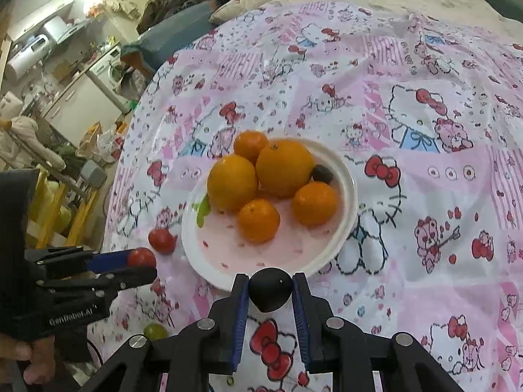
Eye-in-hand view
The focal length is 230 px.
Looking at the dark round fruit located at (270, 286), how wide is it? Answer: approximately 0.024 m
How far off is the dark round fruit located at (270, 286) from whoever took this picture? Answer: approximately 0.114 m
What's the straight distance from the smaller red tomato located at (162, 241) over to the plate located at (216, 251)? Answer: approximately 0.077 m
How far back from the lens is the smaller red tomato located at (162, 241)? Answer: approximately 0.266 m
